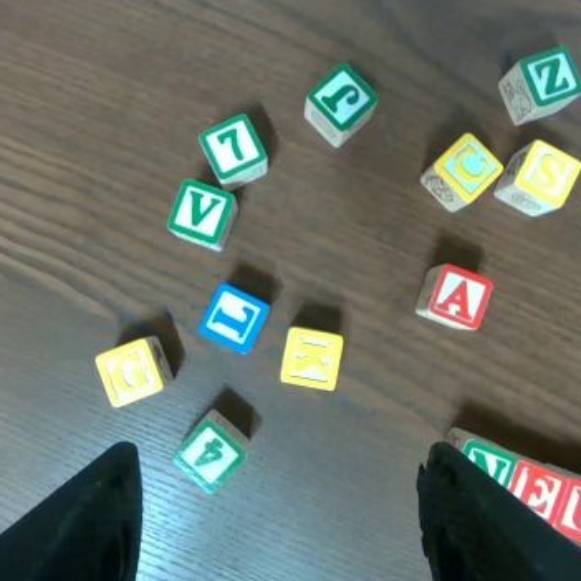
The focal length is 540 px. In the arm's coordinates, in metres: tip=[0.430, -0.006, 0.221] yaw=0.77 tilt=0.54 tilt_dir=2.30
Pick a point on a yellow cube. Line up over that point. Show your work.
Yellow cube: at (308, 368)
Spot straight below the gripper: (265, 371)
Gap right in the image: about 0.023 m
Gap up in the image: about 0.004 m
Image right, in the arm's axes = (cos(yaw), sin(yaw)) = (cos(0.77), sin(0.77)) = (0.718, 0.696)
Image up, in the arm's axes = (-sin(yaw), cos(yaw)) = (-0.696, 0.718)
Move = gap right * image right + gap up * image up = 0.023 * (0.718, 0.696) + 0.004 * (-0.696, 0.718) = (0.014, 0.019) m
Goal = tip + move = (0.430, -0.006) + (0.014, 0.019) = (0.444, 0.013) m
Length of the move = sqrt(0.014^2 + 0.019^2) = 0.024 m
Lined up before moving (within 0.02 m)? 0.024 >= 0.02, so no
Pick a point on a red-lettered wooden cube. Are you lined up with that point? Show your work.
Red-lettered wooden cube: at (456, 292)
Spot straight below the gripper: (265, 371)
Gap right in the image: about 0.104 m
Gap up in the image: about 0.047 m
Image right, in the arm's axes = (cos(yaw), sin(yaw)) = (cos(0.77), sin(0.77)) = (0.718, 0.696)
Image up, in the arm's axes = (-sin(yaw), cos(yaw)) = (-0.696, 0.718)
Move = gap right * image right + gap up * image up = 0.104 * (0.718, 0.696) + 0.047 * (-0.696, 0.718) = (0.042, 0.106) m
Goal = tip + move = (0.430, -0.006) + (0.042, 0.106) = (0.472, 0.100) m
Length of the move = sqrt(0.042^2 + 0.106^2) = 0.114 m
Lined up (within 0.02 m)? 0.114 >= 0.02, so no
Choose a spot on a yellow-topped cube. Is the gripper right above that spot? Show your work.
Yellow-topped cube: at (535, 184)
Spot straight below the gripper: (265, 371)
Gap right in the image: about 0.148 m
Gap up in the image: about 0.107 m
Image right, in the arm's axes = (cos(yaw), sin(yaw)) = (cos(0.77), sin(0.77)) = (0.718, 0.696)
Image up, in the arm's axes = (-sin(yaw), cos(yaw)) = (-0.696, 0.718)
Move = gap right * image right + gap up * image up = 0.148 * (0.718, 0.696) + 0.107 * (-0.696, 0.718) = (0.032, 0.180) m
Goal = tip + move = (0.430, -0.006) + (0.032, 0.180) = (0.462, 0.174) m
Length of the move = sqrt(0.032^2 + 0.180^2) = 0.183 m
Lined up (within 0.02 m)? 0.183 >= 0.02, so no
